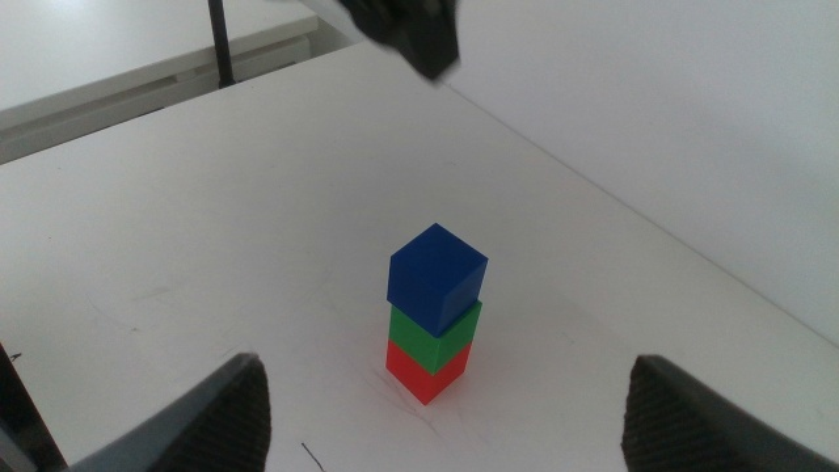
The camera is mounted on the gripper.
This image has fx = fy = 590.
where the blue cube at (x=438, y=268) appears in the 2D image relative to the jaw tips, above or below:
above
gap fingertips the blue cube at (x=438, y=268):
0.280m
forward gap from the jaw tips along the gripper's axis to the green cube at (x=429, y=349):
0.281m
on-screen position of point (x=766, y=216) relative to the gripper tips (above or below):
above
